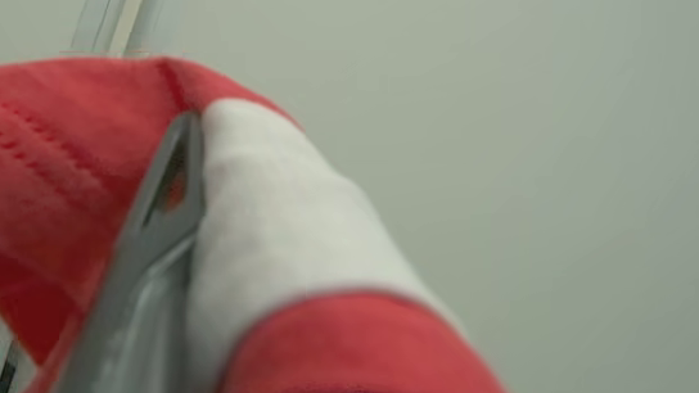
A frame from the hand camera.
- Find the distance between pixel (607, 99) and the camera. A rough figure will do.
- 80 centimetres
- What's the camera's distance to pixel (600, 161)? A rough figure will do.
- 81 centimetres
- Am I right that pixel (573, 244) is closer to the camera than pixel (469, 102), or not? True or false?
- false
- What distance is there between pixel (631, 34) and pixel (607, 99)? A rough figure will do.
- 9 centimetres
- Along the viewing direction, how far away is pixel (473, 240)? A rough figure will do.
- 72 centimetres
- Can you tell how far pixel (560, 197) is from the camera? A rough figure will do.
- 78 centimetres
